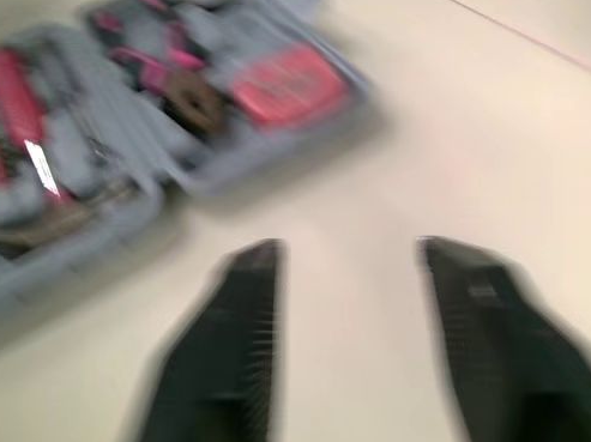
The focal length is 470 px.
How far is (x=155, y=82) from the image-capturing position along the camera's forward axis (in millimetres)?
270

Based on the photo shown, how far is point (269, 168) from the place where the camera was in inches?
9.11

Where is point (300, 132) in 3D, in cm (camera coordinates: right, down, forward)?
(0.2, -4.4, 23.3)

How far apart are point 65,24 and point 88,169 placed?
177mm

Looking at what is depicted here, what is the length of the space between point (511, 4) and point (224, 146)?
223mm

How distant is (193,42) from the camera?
0.294m

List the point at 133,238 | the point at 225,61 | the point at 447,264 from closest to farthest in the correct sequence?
the point at 447,264, the point at 133,238, the point at 225,61

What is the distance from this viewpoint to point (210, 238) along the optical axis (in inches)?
8.40

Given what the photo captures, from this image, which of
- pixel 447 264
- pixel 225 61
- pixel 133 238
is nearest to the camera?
pixel 447 264

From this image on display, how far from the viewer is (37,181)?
0.778 ft

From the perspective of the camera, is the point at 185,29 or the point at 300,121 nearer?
the point at 300,121

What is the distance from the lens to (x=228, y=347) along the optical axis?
0.063 meters

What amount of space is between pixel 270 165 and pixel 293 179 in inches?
0.52

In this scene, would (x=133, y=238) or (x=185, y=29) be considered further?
(x=185, y=29)

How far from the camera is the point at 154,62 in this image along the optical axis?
283 mm

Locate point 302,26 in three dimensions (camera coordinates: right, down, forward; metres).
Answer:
(0.004, -0.120, 0.288)

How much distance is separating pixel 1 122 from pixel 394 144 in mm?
221

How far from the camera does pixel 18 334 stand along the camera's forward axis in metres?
0.196

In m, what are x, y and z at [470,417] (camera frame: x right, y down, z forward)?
(0.028, 0.031, 0.074)

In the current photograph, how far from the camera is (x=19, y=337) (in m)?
0.196

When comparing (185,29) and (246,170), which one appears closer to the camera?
(246,170)

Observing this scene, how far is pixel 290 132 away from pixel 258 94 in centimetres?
3.2
